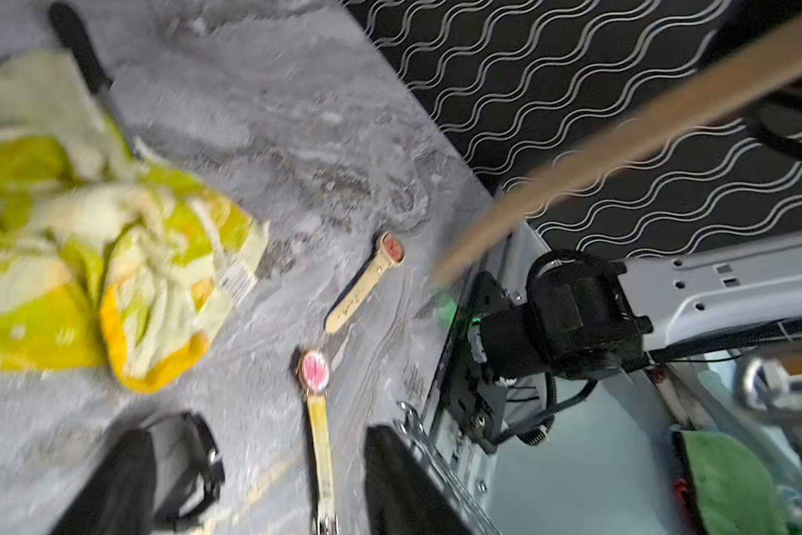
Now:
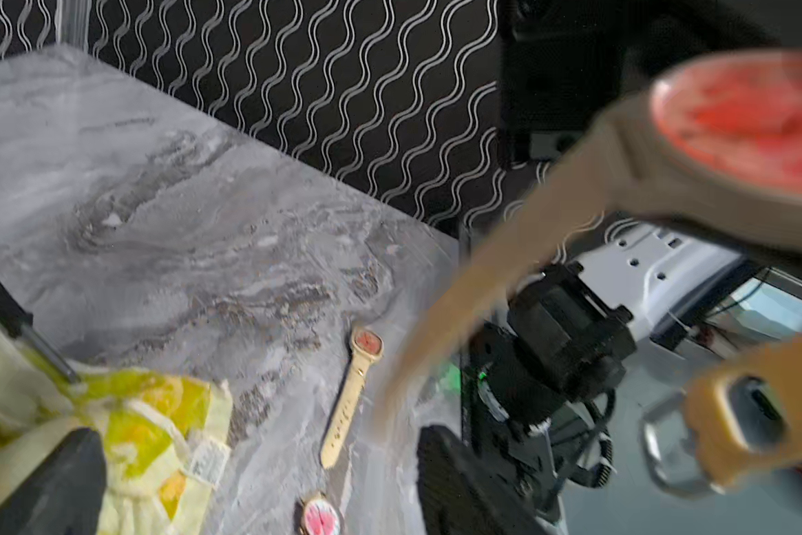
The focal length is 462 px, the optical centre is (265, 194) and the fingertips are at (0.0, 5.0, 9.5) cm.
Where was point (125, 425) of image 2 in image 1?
[183, 219]
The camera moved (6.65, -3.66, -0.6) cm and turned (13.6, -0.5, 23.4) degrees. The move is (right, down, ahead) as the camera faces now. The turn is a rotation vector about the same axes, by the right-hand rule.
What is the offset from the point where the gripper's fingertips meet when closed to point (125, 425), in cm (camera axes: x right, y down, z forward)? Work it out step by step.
Same point in image 1: (183, 219)
Lens distortion: small
With the camera's turn undone = (183, 219) rotated by (-13.6, 0.5, -23.4) degrees = (223, 361)
Shift in x = 223 - 125 = 98 px
Pixels from centre = 223 - 265 = -42 px
Depth = (focal length * move right - pixels from centre * move ahead) / shift = (462 * 6.65 - (-42) * (-0.6)) / 98 = (3072.3 - 25.2) / 98 = 3047.1 / 98 = 31.1 cm
Right of the camera ≈ -9.4 cm
Down from the camera ≈ 14.6 cm
Offset = (right, down, depth) - fingertips = (-9.4, 14.6, 31.1) - (0.0, 5.0, 9.5) = (-9.4, 9.6, 21.6) cm
Between the fingers? no
